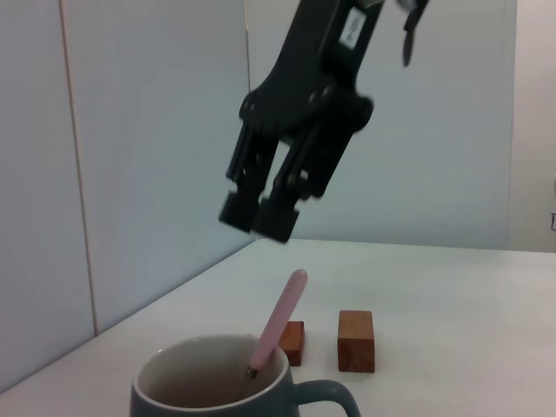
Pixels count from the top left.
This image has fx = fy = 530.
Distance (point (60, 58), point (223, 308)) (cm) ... 31.8
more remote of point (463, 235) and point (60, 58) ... point (463, 235)
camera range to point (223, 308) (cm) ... 62.0
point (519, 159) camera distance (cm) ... 147.9
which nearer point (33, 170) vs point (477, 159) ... point (33, 170)
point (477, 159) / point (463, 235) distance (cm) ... 12.2
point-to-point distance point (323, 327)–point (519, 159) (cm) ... 115.3
